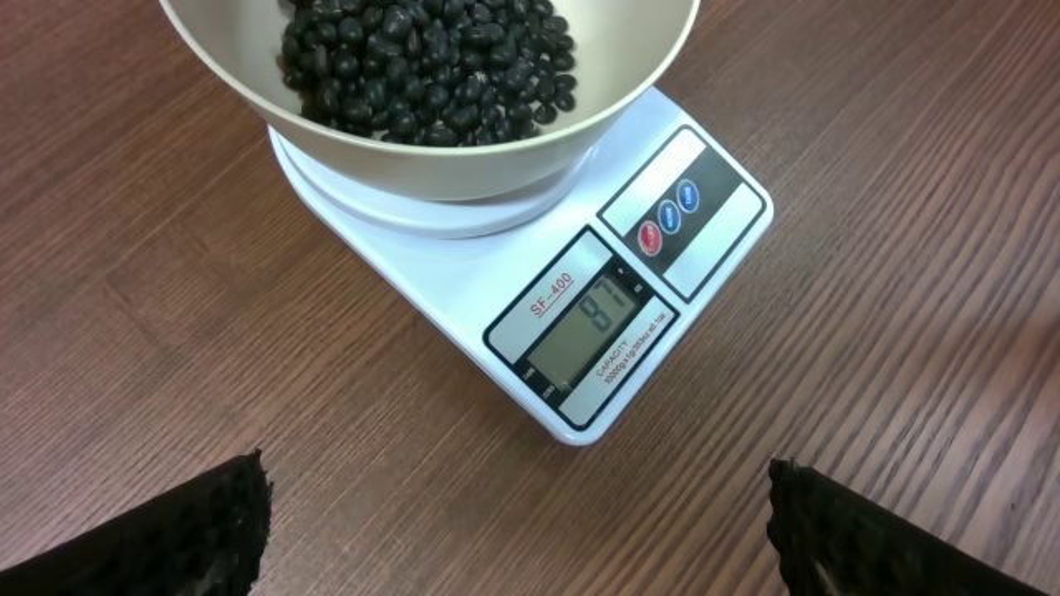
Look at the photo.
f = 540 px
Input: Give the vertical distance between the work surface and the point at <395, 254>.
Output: Its height is 2.3 cm.
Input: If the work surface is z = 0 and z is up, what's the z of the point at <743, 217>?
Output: Its height is 1.8 cm.
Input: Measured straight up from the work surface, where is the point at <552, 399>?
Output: Its height is 1.9 cm.
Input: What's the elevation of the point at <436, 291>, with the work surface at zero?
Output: Its height is 2.3 cm.
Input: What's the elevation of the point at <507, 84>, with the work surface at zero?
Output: It's 5.2 cm up.
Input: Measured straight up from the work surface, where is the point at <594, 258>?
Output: It's 2.2 cm up.
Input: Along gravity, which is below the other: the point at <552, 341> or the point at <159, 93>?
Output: It's the point at <159, 93>.
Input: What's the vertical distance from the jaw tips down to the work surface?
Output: I'd estimate 13.1 cm.
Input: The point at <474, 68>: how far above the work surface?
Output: It's 5.3 cm up.
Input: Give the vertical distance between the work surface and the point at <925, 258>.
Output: Its height is 0.0 cm.
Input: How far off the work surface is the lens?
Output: The camera is at 23.1 cm.
